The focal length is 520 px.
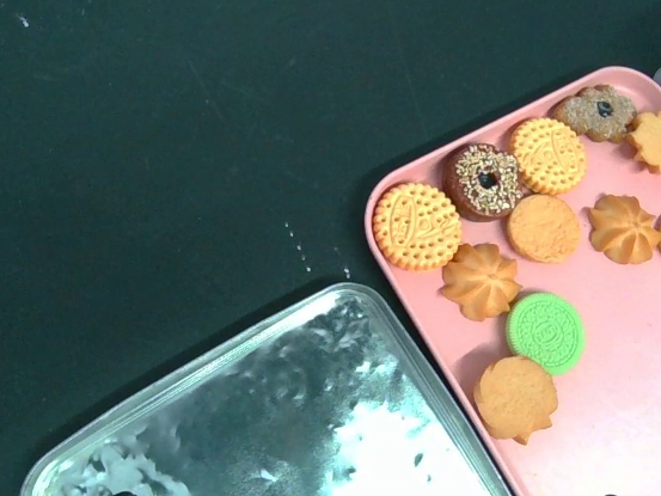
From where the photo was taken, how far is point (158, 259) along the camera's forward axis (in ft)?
0.892

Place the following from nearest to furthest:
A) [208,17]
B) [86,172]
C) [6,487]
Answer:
[6,487] → [86,172] → [208,17]

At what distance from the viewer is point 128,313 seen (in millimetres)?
264

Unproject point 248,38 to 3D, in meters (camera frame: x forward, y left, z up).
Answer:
(0.309, 0.048, 0.124)

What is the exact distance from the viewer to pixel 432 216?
276mm

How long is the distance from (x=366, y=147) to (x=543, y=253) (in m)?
0.116

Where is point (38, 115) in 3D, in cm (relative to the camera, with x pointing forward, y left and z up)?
(28.6, 15.5, 7.1)

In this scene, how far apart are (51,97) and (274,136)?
12.0 centimetres

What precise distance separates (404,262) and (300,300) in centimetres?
5.7

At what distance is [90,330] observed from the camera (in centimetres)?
26.0

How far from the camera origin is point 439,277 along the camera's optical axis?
0.279 meters

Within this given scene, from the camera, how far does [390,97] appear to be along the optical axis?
30.8 centimetres

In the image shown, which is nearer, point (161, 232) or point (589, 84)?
point (161, 232)

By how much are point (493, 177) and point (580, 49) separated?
0.129 metres

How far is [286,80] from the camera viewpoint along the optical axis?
30.4cm

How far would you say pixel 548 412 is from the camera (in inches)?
9.86

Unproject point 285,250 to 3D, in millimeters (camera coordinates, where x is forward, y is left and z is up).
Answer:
(279, 23, -1)

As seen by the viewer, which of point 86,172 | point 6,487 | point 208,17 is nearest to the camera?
point 6,487

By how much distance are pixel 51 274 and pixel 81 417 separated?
0.233 feet

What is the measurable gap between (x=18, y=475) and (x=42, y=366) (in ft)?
0.155

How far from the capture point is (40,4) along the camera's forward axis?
0.303 meters

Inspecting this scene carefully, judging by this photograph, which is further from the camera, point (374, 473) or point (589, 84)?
point (589, 84)

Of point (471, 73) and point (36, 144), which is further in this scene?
point (471, 73)
